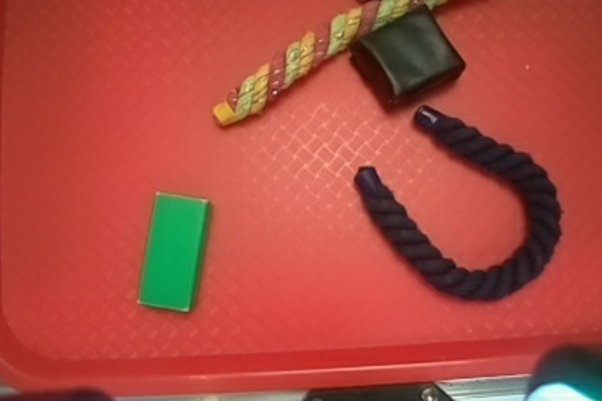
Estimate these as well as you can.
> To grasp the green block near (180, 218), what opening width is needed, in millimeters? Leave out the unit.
30
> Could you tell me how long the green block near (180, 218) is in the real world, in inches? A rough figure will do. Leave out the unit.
2
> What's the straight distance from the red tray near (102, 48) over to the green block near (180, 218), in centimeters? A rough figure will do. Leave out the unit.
12
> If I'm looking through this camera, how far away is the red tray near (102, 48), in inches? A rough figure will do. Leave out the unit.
12
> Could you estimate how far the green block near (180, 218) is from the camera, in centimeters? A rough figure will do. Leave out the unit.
28
